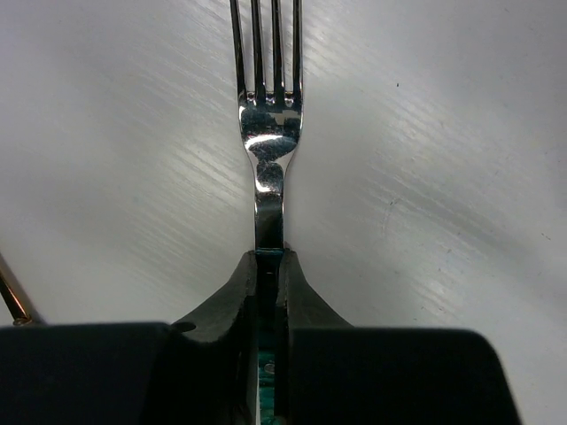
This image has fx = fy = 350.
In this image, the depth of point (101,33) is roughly 0.125 meters.
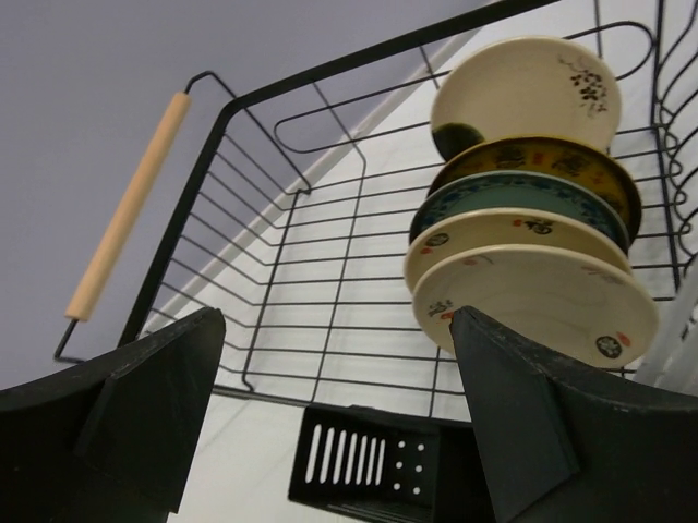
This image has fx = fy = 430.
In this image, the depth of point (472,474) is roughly 0.202 meters.
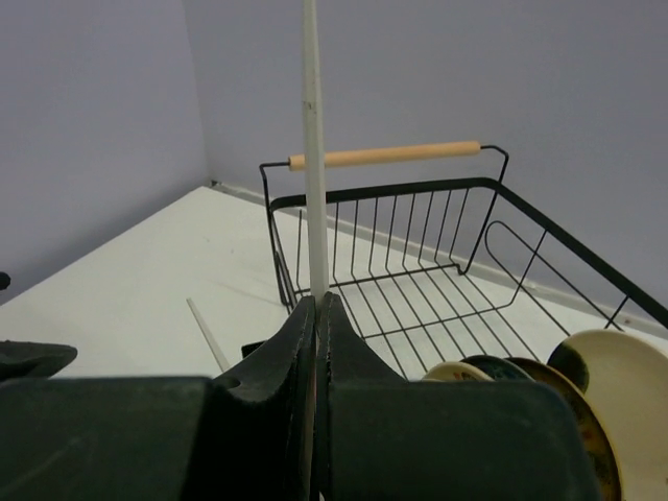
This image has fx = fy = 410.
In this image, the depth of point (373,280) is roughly 0.581 meters.
